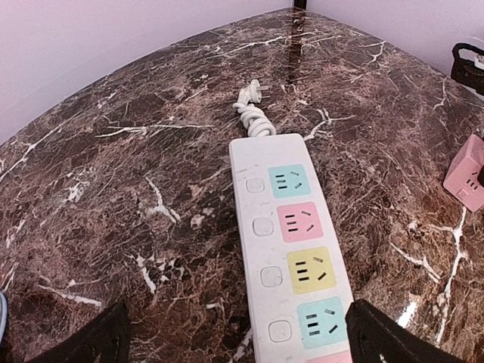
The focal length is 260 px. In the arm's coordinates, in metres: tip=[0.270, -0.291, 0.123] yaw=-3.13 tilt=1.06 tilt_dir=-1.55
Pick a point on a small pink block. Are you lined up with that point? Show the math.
Small pink block: at (461, 181)
Spot straight below the gripper: (243, 335)
Offset right in the image ≈ 0.267 m
Offset up in the image ≈ 0.125 m
Image right, in the arm's axes = (cos(yaw), sin(yaw)) = (cos(-3.13), sin(-3.13)) = (-1.000, -0.012)
Image up, in the arm's axes = (-sin(yaw), cos(yaw)) = (0.012, -1.000)
Move = offset right * image right + offset up * image up = 0.267 * (-1.000, -0.012) + 0.125 * (0.012, -1.000) = (-0.266, -0.128) m
Target = tip + move = (0.270, -0.291) + (-0.266, -0.128) = (0.004, -0.419) m
Distance to move = sqrt((-0.266)^2 + (-0.128)^2) = 0.295 m
Lined up (within 0.02 m)? 0.295 >= 0.02, so no
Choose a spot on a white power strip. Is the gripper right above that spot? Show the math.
White power strip: at (299, 296)
Spot straight below the gripper: (243, 335)
Offset right in the image ≈ 0.041 m
Offset up in the image ≈ 0.025 m
Image right, in the arm's axes = (cos(yaw), sin(yaw)) = (cos(-3.13), sin(-3.13)) = (-1.000, -0.012)
Image up, in the arm's axes = (-sin(yaw), cos(yaw)) = (0.012, -1.000)
Move = offset right * image right + offset up * image up = 0.041 * (-1.000, -0.012) + 0.025 * (0.012, -1.000) = (-0.041, -0.025) m
Target = tip + move = (0.270, -0.291) + (-0.041, -0.025) = (0.229, -0.316) m
Distance to move = sqrt((-0.041)^2 + (-0.025)^2) = 0.048 m
Lined up (within 0.02 m)? 0.048 >= 0.02, so no
